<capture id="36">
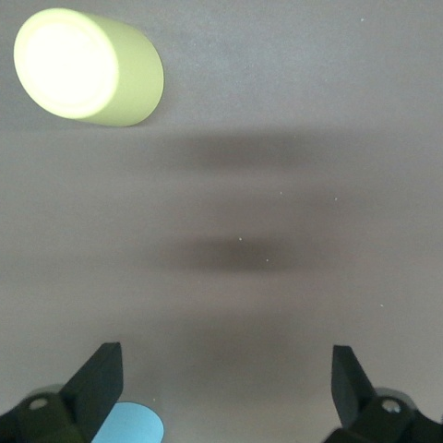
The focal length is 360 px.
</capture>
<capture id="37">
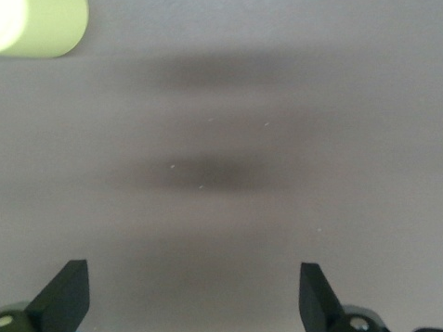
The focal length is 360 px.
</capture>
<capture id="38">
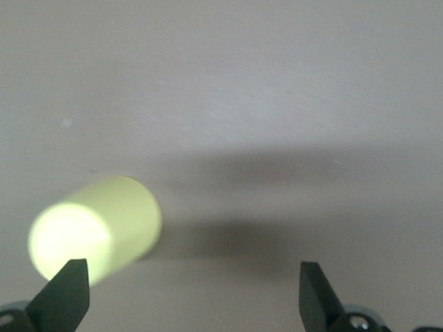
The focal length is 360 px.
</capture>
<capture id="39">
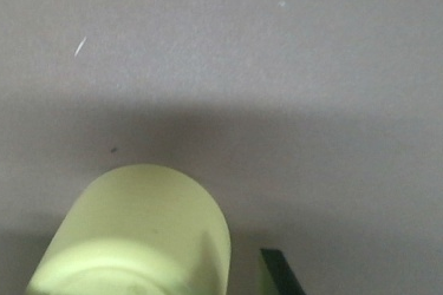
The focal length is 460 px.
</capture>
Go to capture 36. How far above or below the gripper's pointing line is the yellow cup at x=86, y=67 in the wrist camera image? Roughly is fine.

up by 0.14 m

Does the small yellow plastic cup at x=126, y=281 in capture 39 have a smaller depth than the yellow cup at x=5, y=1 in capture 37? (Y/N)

Y

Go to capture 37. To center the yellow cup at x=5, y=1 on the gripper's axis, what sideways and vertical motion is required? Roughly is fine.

left by 0.11 m; up by 0.13 m

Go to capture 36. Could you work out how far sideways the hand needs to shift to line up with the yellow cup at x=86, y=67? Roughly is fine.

left by 0.08 m

